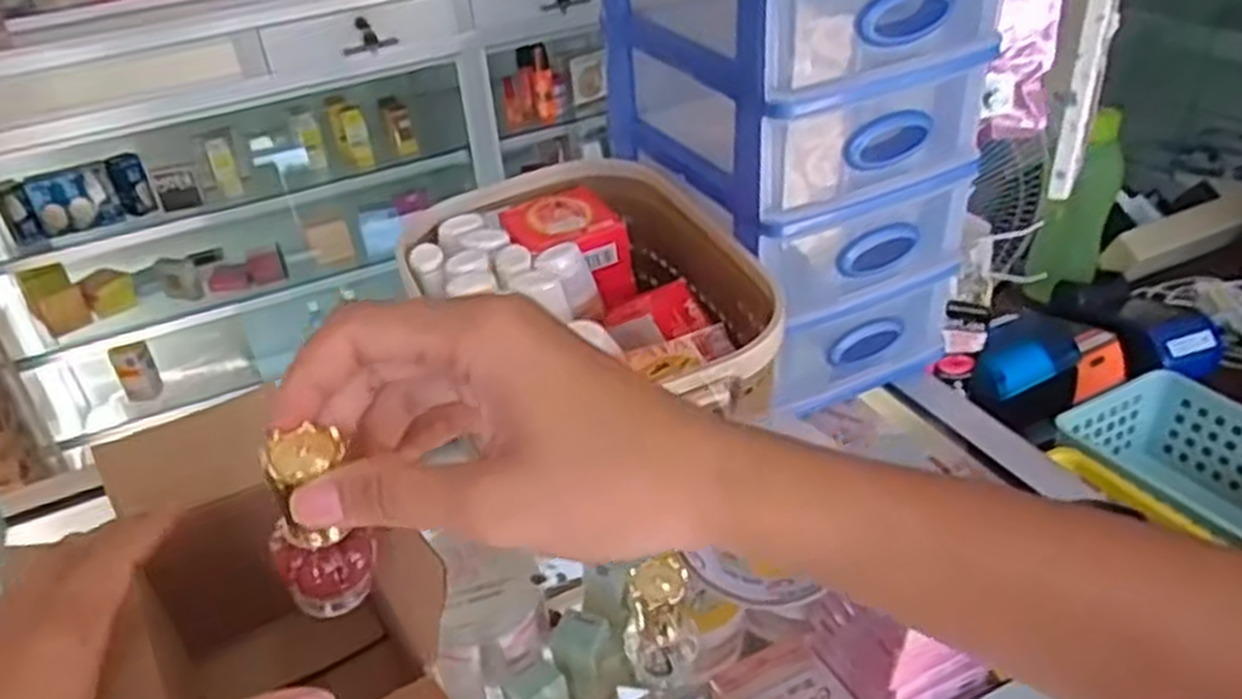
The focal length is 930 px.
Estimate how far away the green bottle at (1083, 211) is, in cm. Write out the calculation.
Opposite edges: (1105, 107), (1047, 299)
Real size ≈ 20.7 cm
Size in the image = √((1105 − 1047)² + (299 − 107)²) = 201 px
Distance from the camera = focal length × real size / size in the image = 930 × 20.7 / 201 = 95.8 cm
